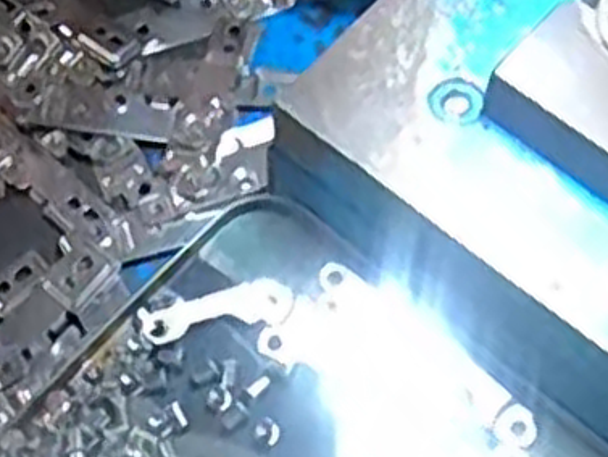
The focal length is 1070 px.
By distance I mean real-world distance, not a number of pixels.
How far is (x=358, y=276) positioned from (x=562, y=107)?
84 millimetres

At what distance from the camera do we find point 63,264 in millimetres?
383

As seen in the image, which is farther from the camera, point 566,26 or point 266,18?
point 266,18

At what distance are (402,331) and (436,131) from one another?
0.208 feet

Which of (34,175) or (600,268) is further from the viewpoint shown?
(34,175)

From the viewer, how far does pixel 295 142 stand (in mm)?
314

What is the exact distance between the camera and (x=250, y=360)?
322 mm

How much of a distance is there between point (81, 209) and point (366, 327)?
130mm

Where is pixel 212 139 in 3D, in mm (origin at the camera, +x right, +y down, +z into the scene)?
(-35, -34, 407)

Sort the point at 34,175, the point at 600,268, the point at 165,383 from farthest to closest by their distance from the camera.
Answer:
the point at 34,175, the point at 165,383, the point at 600,268

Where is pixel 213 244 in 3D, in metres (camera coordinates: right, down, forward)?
(-0.029, 0.005, 0.338)

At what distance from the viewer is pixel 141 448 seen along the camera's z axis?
307mm

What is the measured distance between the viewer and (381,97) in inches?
12.21

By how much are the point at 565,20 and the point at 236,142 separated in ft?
0.493

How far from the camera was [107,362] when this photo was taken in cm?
31.7

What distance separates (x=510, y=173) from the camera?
0.982 ft

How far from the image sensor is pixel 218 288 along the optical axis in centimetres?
33.3

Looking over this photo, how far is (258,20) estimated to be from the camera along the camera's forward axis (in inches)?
17.32

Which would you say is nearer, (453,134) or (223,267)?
(453,134)

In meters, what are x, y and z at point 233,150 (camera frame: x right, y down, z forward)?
(-0.027, -0.029, 0.408)

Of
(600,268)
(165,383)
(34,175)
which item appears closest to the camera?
(600,268)

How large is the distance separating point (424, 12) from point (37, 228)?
0.543 feet

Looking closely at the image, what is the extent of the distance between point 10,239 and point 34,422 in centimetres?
10.6
